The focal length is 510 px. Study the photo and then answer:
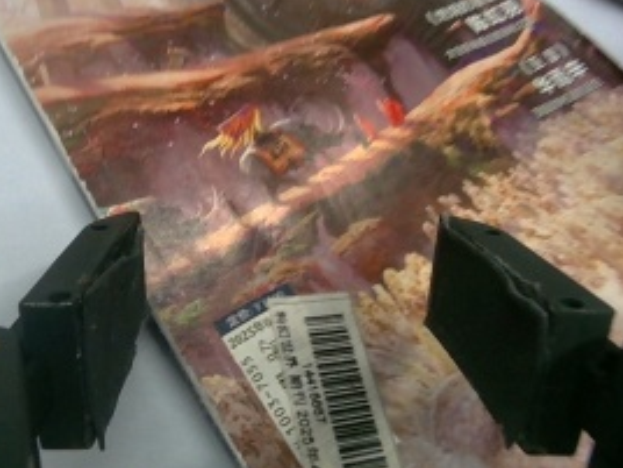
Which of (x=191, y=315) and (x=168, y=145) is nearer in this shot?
(x=191, y=315)

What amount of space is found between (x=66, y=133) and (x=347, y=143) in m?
0.075

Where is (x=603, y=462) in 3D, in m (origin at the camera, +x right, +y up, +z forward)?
(0.036, -0.028, 0.069)

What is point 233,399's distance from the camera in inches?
3.85

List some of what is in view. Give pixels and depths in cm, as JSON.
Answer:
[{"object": "white barcode sticker", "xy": [333, 396], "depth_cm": 10.4}]

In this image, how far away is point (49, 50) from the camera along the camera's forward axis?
0.129m

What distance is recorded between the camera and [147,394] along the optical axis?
0.322 feet

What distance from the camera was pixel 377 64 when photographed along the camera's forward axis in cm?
16.6

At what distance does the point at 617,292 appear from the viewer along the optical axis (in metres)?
0.143

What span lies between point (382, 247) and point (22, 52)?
0.109 meters

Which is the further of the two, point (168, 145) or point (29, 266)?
point (168, 145)

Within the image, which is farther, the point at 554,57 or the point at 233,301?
the point at 554,57

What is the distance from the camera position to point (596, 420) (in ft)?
0.232

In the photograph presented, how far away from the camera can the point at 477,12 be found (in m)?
0.196

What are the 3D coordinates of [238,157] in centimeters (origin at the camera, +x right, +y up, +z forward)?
(-1.9, 2.0, 12.9)

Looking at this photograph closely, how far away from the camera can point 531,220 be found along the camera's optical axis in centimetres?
14.8

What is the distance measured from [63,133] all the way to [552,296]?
0.108 m

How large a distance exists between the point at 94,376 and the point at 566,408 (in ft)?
0.211
